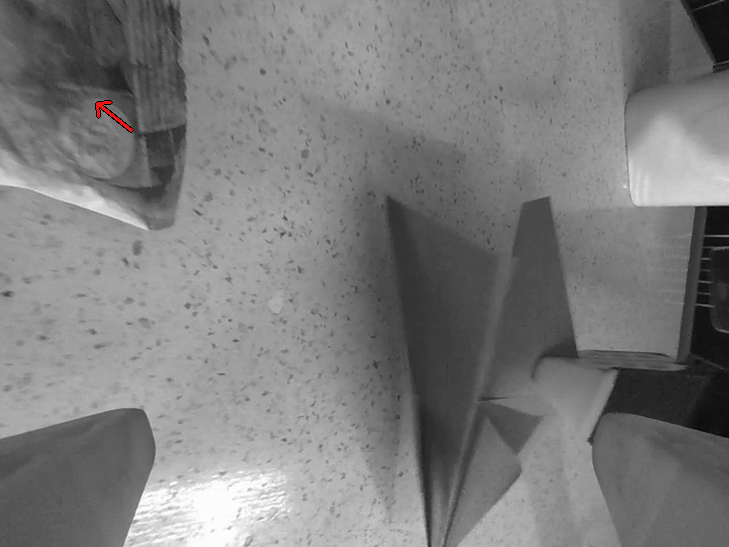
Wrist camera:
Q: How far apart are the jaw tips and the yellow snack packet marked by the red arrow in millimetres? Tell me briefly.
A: Looks like 112 millimeters.
